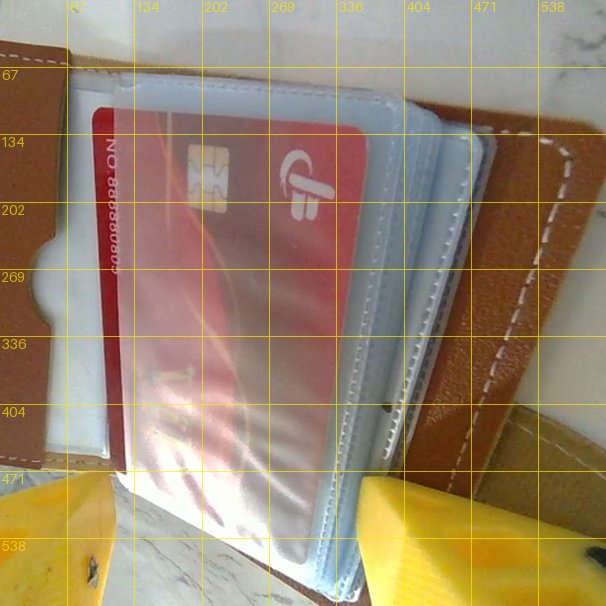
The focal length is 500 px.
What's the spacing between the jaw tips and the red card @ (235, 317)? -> Approx. 3.5 cm
